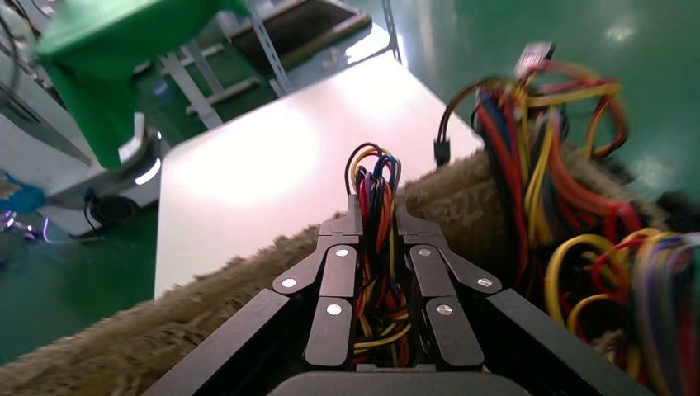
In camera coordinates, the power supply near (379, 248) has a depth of 150 mm.
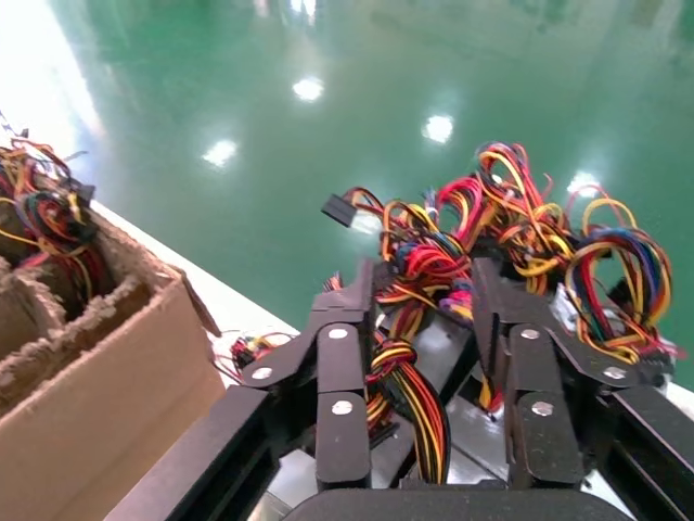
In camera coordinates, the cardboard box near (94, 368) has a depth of 422 mm.
